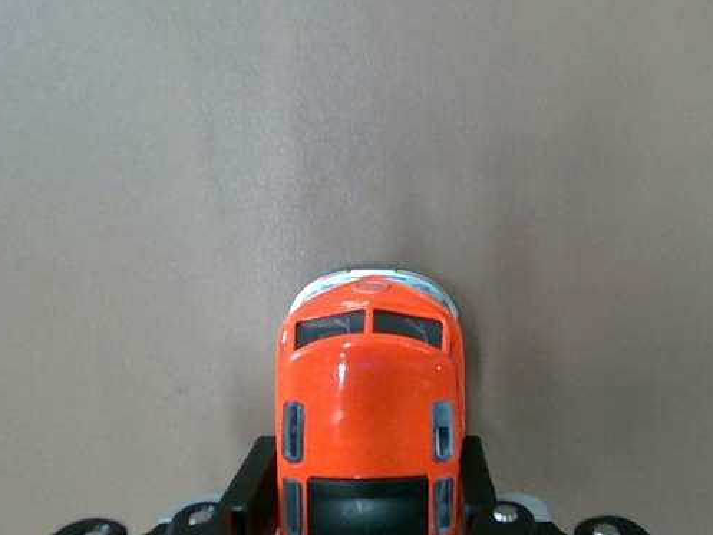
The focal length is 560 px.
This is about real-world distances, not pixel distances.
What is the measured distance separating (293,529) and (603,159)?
0.444 ft

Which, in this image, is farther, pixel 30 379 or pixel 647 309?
pixel 30 379

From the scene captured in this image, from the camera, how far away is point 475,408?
0.18 meters

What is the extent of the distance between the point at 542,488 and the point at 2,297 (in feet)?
0.61

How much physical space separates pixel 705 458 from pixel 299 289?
0.14 metres

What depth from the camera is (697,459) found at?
0.17 meters

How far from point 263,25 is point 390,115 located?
0.159 feet

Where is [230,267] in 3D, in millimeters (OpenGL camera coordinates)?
(-40, 0, -180)

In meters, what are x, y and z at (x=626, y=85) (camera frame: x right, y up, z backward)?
(0.083, 0.056, -0.163)

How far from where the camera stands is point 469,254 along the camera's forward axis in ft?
0.56

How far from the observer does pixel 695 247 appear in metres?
0.16

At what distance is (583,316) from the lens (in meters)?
0.17

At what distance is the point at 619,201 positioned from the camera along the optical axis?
166mm

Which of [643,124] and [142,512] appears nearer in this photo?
[643,124]

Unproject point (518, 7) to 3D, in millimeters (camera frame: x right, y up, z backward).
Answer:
(50, 80, -165)

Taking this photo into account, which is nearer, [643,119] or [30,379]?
[643,119]

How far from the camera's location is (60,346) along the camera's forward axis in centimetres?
18.8

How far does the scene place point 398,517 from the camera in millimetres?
129

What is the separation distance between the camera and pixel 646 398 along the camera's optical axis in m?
0.17

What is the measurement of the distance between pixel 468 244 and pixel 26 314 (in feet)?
0.47

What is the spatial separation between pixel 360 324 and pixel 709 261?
113 millimetres
